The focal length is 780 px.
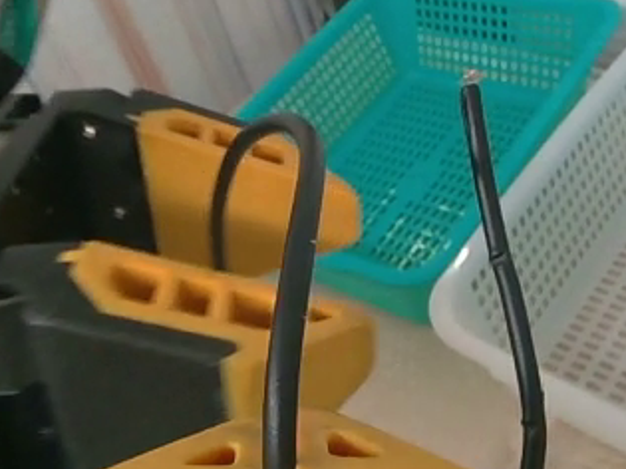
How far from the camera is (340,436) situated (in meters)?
0.087

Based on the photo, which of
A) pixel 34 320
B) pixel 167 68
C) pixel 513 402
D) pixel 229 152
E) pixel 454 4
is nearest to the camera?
pixel 34 320

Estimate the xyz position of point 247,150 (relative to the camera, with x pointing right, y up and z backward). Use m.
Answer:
(-0.017, 0.022, -0.202)

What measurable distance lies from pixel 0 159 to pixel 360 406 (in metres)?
0.444

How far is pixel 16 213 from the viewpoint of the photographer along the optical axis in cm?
17.1

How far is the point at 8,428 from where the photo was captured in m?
0.159

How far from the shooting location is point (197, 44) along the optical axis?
2.989 feet

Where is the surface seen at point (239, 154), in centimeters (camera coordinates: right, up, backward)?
(-1.9, 2.1, -19.9)

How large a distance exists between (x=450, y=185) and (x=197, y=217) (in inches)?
20.62

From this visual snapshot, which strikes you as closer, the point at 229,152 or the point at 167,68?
the point at 229,152

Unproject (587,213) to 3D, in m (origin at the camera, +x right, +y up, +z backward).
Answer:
(0.203, 0.016, -0.589)

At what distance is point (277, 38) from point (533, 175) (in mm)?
537

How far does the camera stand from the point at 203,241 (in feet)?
0.702

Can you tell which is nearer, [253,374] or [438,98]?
[253,374]

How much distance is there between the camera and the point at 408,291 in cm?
56.5

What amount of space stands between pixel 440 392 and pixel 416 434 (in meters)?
0.036

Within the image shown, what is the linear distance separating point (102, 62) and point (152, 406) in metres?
0.747

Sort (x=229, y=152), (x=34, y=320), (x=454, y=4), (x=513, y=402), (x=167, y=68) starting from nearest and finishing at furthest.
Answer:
1. (x=34, y=320)
2. (x=229, y=152)
3. (x=513, y=402)
4. (x=454, y=4)
5. (x=167, y=68)

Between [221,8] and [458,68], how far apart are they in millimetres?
299

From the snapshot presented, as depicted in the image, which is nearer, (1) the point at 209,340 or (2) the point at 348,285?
(1) the point at 209,340

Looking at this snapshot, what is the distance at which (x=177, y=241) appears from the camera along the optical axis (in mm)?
215

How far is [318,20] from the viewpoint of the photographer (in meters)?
1.005

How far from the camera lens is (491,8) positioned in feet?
2.417
